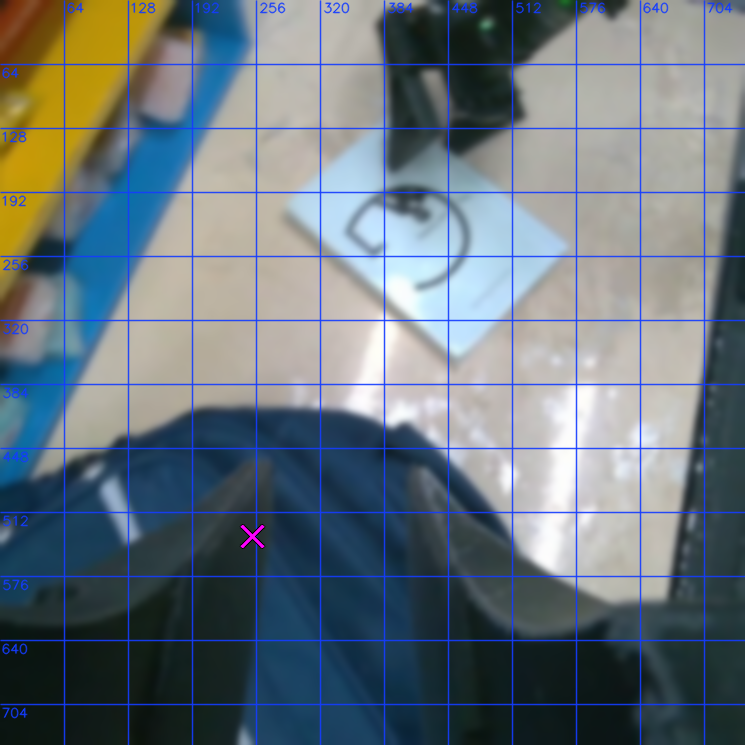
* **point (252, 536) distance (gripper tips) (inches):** 1.3
